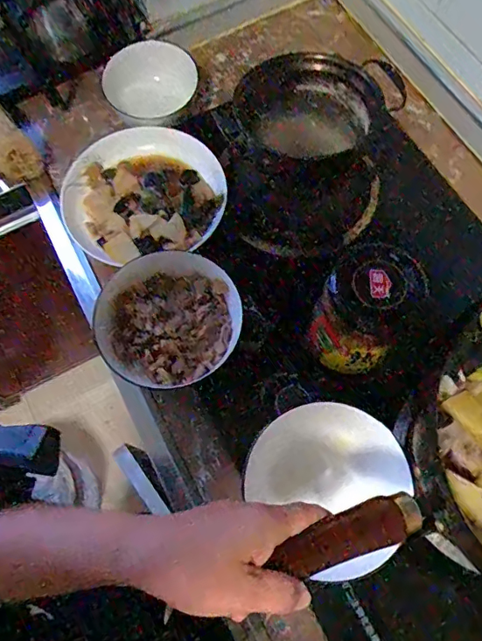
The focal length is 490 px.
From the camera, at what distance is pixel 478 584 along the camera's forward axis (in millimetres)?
489

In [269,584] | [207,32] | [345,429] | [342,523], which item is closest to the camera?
[269,584]

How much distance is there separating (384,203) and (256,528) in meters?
0.44

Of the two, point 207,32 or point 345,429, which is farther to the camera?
point 207,32

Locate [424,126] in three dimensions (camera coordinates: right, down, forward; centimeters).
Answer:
(26.6, -28.2, 71.3)

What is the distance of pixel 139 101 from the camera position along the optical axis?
0.80 metres

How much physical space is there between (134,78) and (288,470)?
613mm

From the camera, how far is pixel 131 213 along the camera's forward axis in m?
0.61

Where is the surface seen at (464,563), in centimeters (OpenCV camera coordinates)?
(22.2, 24.1, 49.3)

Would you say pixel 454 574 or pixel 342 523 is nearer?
pixel 342 523

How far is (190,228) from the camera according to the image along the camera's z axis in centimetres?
59.4

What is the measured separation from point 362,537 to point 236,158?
1.480 ft

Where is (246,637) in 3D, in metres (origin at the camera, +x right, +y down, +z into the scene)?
(0.005, 0.305, 0.477)

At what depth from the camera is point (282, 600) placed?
0.29 m

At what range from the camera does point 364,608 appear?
0.49m

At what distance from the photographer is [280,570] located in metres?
0.30

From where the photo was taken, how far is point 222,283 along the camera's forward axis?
53.7cm

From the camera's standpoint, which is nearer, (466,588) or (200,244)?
(466,588)

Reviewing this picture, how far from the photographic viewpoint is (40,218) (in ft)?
2.46

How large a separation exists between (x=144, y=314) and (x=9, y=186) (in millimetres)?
346

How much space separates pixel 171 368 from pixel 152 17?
1.840 feet

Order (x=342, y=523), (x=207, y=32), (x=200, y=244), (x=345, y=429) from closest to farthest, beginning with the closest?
(x=342, y=523) → (x=345, y=429) → (x=200, y=244) → (x=207, y=32)

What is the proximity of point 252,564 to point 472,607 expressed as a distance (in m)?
0.33
